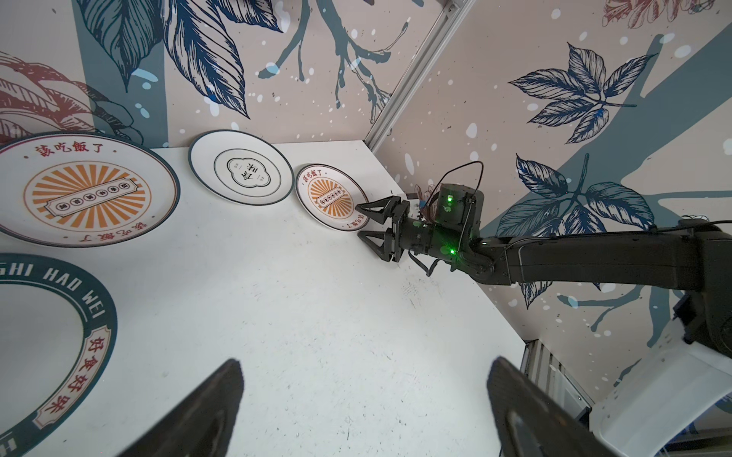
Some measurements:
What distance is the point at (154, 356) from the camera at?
about 27.6 cm
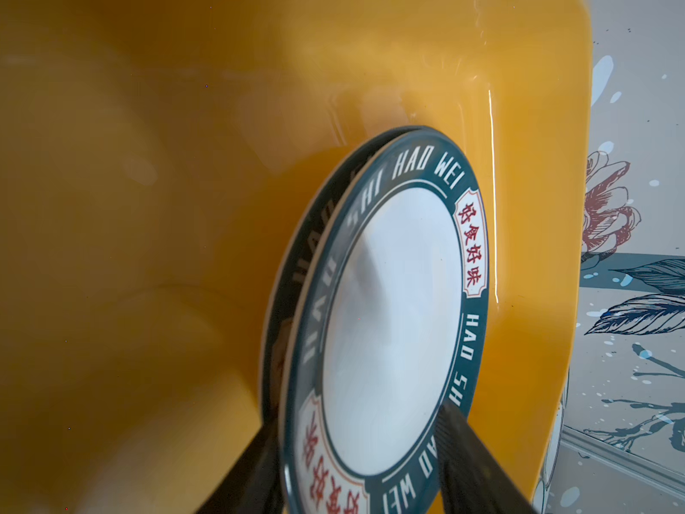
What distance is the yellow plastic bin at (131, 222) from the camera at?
about 8.4 cm
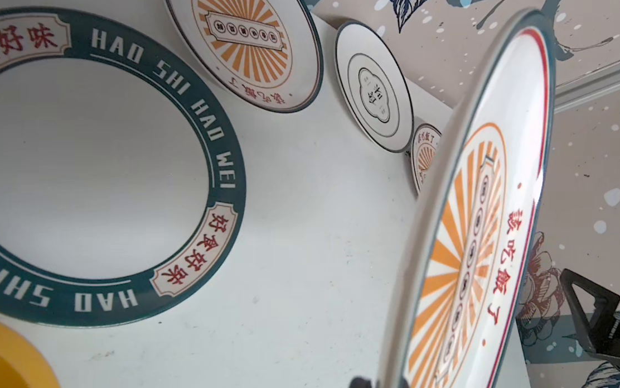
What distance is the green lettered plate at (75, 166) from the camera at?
about 25.0 cm
